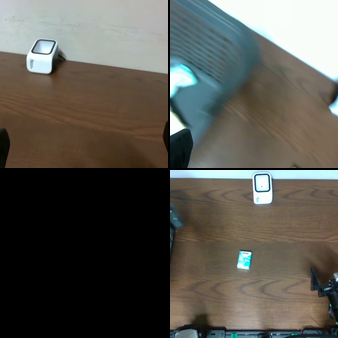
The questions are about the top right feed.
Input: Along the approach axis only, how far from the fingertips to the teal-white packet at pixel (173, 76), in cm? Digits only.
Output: 31.5
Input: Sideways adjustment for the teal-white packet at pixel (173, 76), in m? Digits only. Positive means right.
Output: -0.256
